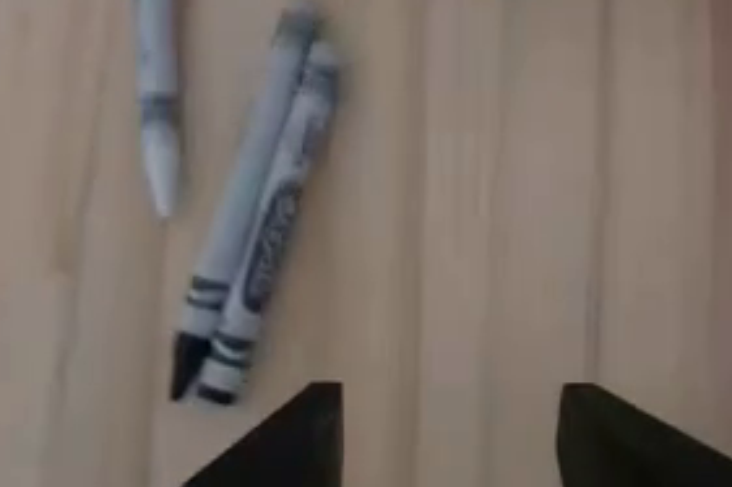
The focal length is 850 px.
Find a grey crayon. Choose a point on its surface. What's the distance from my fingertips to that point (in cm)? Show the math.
Where the fingertips would meet: pixel (469, 424), depth ~ 11.0 cm
Grey crayon: pixel (300, 141), depth ~ 17.8 cm
Ahead = object depth - fingertip depth = 17.8 - 11.0 = 6.8 cm
Right of the fingertips ~ -2.9 cm
Down from the fingertips ~ -4.7 cm
Straight-line distance = sqrt(ahead**2 + right**2 + down**2) = sqrt(6.8**2 + (-2.9)**2 + (-4.7)**2) = 8.8 cm
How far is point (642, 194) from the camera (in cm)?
17.5
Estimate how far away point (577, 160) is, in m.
0.18
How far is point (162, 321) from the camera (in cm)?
18.2
